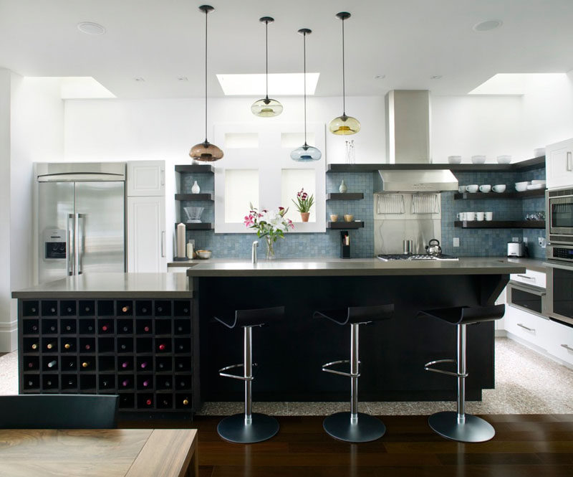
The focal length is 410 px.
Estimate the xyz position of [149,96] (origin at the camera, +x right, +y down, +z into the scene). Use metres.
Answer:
(-1.79, -1.85, 5.33)

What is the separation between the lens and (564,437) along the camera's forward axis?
2.61 meters

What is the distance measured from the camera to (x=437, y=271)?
2684 millimetres

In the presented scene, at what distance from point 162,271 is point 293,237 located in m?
1.72

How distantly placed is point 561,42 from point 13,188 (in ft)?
18.8

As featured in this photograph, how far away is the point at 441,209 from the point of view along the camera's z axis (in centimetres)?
546

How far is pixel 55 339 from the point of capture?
2.86 metres

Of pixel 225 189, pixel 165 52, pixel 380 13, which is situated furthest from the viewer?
pixel 225 189

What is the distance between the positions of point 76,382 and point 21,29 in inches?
116

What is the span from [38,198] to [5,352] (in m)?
1.76

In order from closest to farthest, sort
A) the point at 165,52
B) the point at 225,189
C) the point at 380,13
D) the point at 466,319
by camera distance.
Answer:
the point at 466,319, the point at 380,13, the point at 165,52, the point at 225,189

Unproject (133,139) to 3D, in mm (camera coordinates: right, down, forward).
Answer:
(-2066, -1335, 5512)

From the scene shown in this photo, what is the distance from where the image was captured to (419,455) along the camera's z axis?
2400 millimetres

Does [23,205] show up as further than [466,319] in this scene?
Yes

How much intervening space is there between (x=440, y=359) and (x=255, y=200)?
3222mm

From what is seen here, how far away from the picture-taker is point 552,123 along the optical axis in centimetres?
484

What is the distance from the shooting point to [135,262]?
4.81 metres

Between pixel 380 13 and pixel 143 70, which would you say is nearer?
pixel 380 13

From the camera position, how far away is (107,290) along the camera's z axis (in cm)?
278

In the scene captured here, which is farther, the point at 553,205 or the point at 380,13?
the point at 553,205

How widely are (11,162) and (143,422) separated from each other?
3.35 metres

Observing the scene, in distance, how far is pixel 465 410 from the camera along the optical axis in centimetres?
290

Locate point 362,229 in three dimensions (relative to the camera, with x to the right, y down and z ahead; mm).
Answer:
(1003, -114, 5418)
